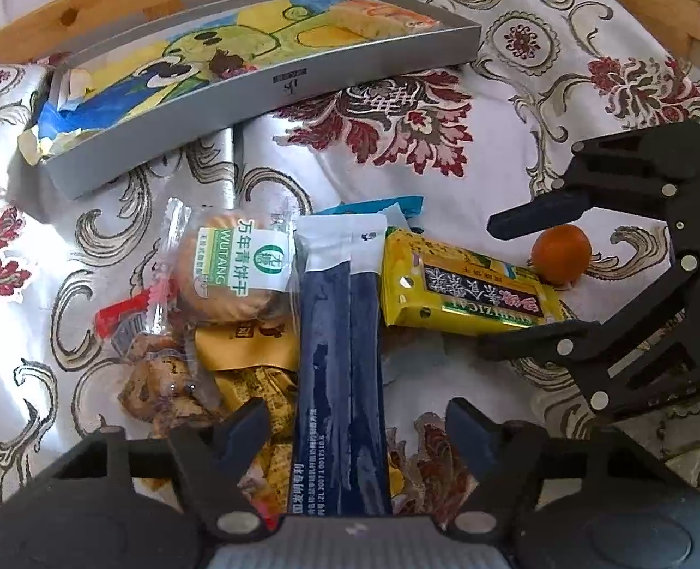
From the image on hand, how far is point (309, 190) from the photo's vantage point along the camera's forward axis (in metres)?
0.224

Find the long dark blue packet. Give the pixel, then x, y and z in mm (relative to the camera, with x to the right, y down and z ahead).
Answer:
(338,365), at (-4, 32, 158)

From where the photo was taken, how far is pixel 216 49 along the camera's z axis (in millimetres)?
335

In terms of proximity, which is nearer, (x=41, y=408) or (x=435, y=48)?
(x=41, y=408)

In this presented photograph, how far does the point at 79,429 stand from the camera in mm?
154

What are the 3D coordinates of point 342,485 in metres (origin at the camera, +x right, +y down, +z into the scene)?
(-0.003, 0.075, 0.138)

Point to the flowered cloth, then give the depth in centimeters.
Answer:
[409, 147], 24.7 centimeters

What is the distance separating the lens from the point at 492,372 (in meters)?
0.179

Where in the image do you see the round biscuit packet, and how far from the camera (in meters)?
(240, 277), 0.165 meters

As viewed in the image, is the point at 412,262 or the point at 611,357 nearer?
the point at 611,357

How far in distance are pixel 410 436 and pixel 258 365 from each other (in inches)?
2.89

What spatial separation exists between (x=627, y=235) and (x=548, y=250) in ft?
0.246

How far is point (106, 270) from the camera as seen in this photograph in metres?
0.218

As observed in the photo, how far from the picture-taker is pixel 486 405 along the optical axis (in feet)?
0.548

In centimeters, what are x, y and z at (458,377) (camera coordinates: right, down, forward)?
(5.1, 4.4, 18.2)

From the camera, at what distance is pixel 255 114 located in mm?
248

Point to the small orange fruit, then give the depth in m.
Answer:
(560, 253), 0.205 m

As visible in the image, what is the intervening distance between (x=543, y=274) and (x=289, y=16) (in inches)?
15.28

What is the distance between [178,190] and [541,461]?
9.53 inches

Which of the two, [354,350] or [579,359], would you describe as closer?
[579,359]

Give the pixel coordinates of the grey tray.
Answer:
[267,92]

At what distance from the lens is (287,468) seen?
15.0 centimetres
